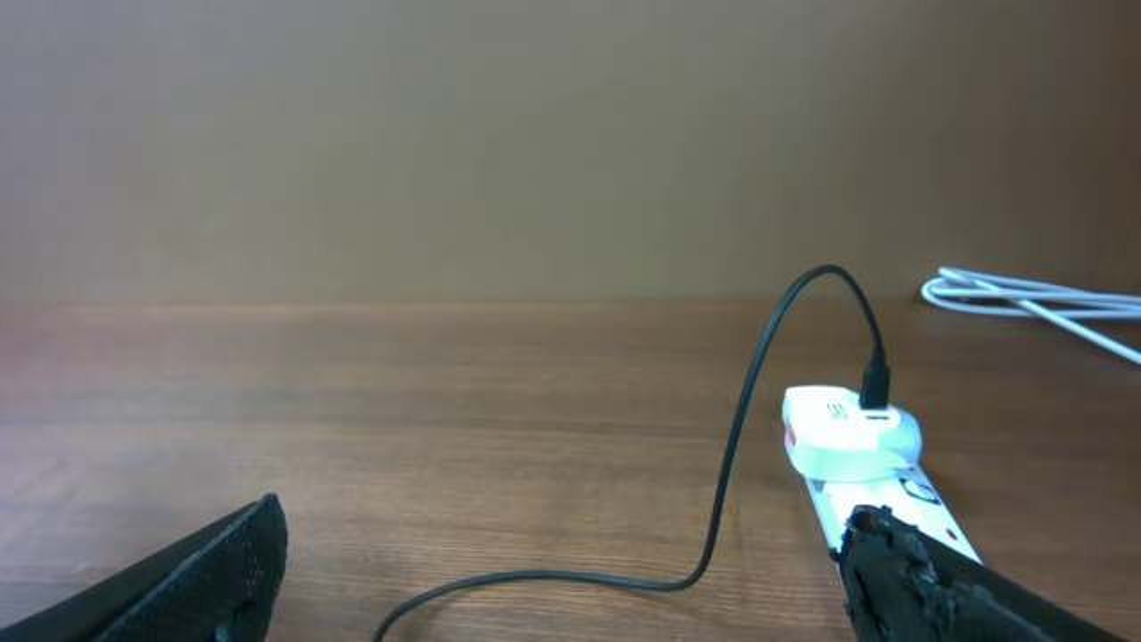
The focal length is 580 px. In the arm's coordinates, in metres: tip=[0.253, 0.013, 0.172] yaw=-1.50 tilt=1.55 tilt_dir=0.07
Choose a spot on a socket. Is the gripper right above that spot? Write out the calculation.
Socket: at (870, 453)
Spot straight below the gripper: below the image
Offset right in the image ~ 0.164 m
Offset up in the image ~ 0.190 m
Image right, in the arm's axes = (cos(yaw), sin(yaw)) = (cos(-1.50), sin(-1.50)) = (0.071, -0.997)
Image up, in the arm's axes = (-sin(yaw), cos(yaw)) = (0.997, 0.071)
Move = offset right * image right + offset up * image up = 0.164 * (0.071, -0.997) + 0.190 * (0.997, 0.071) = (0.201, -0.150) m
Goal = tip + move = (0.253, 0.013) + (0.201, -0.150) = (0.454, -0.137) m
Distance to move = sqrt(0.201**2 + (-0.150)**2) = 0.251 m
Lined up (within 0.02 m)? 0.251 >= 0.02, so no
